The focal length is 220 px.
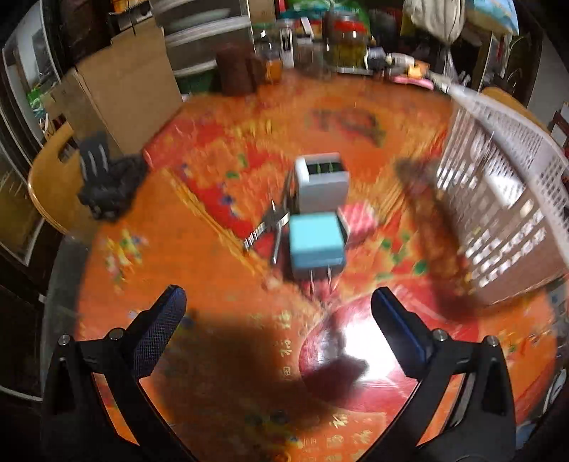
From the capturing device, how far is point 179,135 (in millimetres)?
337

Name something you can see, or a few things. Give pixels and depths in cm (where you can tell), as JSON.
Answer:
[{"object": "metal binder clip", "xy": [272, 224], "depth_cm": 20.8}, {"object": "white perforated basket", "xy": [504, 178]}, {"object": "light blue plug adapter", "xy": [316, 245], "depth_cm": 16.4}, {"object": "white charger block", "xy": [321, 183], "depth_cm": 18.1}, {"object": "wooden chair", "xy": [53, 181]}]

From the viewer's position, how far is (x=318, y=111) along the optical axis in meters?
0.344

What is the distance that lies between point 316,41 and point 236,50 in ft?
0.603

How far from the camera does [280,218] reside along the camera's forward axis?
8.16 inches

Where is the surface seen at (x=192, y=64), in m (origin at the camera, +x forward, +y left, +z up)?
(0.400, 0.213, 0.390)

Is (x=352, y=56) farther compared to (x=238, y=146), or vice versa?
(x=352, y=56)

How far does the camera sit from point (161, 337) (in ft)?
0.245

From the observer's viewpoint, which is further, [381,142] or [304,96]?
[304,96]

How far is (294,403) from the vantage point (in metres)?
0.128

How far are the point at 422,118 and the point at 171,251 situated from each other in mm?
482

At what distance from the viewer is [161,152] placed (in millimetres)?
316

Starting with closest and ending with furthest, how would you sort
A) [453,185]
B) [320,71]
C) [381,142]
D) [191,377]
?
1. [191,377]
2. [453,185]
3. [381,142]
4. [320,71]

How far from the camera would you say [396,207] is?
221mm

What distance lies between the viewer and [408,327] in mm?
70

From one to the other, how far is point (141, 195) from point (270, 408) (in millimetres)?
295

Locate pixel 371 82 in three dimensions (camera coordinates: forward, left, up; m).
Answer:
(0.430, -0.229, 0.351)
